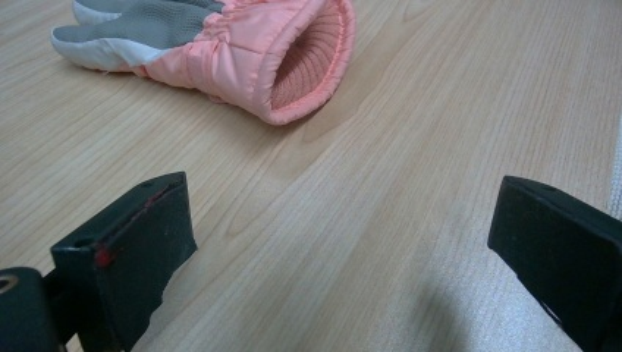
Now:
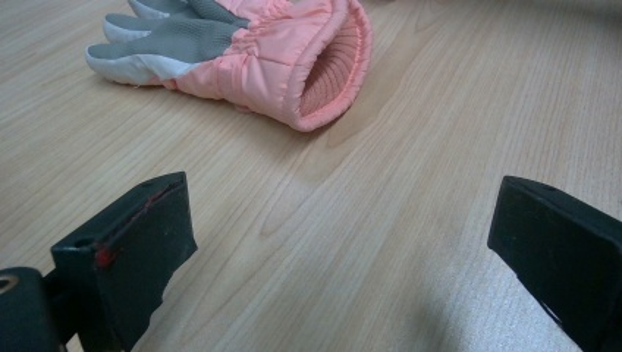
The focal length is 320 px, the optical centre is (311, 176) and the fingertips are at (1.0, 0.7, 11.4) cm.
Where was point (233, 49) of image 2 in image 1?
[204, 35]
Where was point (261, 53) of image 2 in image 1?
[233, 40]
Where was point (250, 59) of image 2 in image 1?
[221, 46]
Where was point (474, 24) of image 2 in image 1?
[465, 14]
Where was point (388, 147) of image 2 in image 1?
[366, 143]
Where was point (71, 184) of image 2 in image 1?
[29, 176]
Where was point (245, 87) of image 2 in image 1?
[215, 76]
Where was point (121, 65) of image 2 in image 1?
[88, 49]
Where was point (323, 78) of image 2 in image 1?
[300, 68]
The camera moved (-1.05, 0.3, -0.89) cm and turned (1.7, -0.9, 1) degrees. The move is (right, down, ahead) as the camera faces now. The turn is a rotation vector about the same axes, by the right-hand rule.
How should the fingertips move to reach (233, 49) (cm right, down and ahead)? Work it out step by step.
Match in image 1: (204, 35)
Lens distortion: small
With the camera's turn undone = (204, 35) rotated by (-1.7, 0.9, -1) degrees = (209, 49)
Disparity in x = 209 - 233 = -24 px
Pixels from centre = 209 - 311 = -102 px
Depth = (focal length * move right - pixels from centre * move ahead) / disparity = (320 * (-1.05) - (-102) * (-0.89)) / (-24) = (-336 - 90.78) / (-24) = -426.78 / (-24) = 17.8 cm
Right of the camera = (x - centre x) * depth / focal length = (233 - 311) * 17.8 / 320 = -4.3 cm
Down from the camera = (y - centre y) * depth / focal length = (49 - 176) * 17.8 / 320 = -7.1 cm
From the fingertips = (right, down, depth) - fingertips = (-4.3, -7.1, 17.8) - (1.0, 0.7, 11.4) = (-5.3, -7.8, 6.4) cm
Would closing now pinch that exact spot? no
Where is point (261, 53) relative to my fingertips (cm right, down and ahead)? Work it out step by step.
Match in image 1: (233, 40)
Lens distortion: small
With the camera's turn undone = (233, 40) rotated by (-1.7, 0.9, -1) degrees = (237, 53)
Disparity in x = 237 - 261 = -24 px
Pixels from centre = 237 - 311 = -74 px
Depth = (focal length * move right - pixels from centre * move ahead) / disparity = (320 * (-1.05) - (-74) * (-0.89)) / (-24) = (-336 - 65.86) / (-24) = -401.86 / (-24) = 16.7 cm
Right of the camera = (x - centre x) * depth / focal length = (261 - 311) * 16.7 / 320 = -2.6 cm
Down from the camera = (y - centre y) * depth / focal length = (53 - 176) * 16.7 / 320 = -6.4 cm
From the fingertips = (right, down, depth) - fingertips = (-2.6, -6.4, 16.7) - (1.0, 0.7, 11.4) = (-3.6, -7.1, 5.3) cm
Would closing now pinch that exact spot? no
